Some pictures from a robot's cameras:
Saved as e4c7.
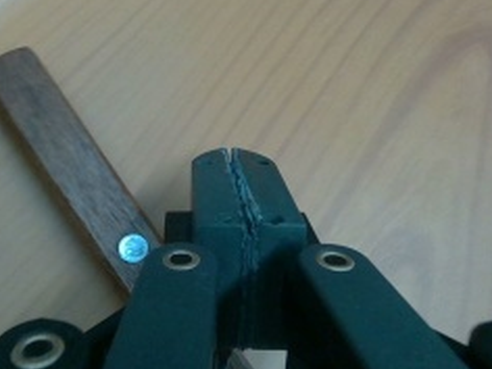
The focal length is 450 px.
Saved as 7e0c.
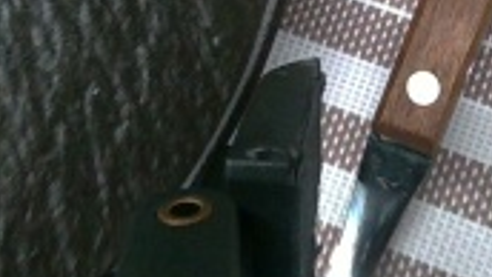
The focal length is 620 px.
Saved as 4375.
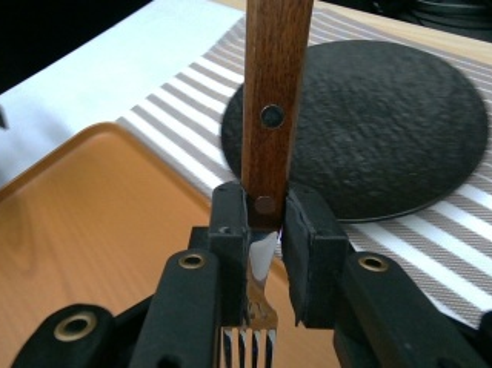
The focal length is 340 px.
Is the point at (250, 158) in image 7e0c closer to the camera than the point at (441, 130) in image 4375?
yes
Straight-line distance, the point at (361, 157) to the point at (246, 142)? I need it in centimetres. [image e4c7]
about 3.5 cm
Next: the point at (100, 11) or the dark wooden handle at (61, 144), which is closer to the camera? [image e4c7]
the dark wooden handle at (61, 144)
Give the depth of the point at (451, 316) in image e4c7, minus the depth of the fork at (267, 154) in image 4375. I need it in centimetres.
4.0 cm
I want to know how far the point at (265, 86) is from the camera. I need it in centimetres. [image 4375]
about 7.6 cm
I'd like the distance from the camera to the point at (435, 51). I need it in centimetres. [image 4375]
about 34.5 cm
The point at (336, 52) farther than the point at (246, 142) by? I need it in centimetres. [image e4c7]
about 2.5 cm
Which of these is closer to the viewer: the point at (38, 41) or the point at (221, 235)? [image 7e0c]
the point at (221, 235)
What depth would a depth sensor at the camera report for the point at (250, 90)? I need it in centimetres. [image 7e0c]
about 10.8 cm
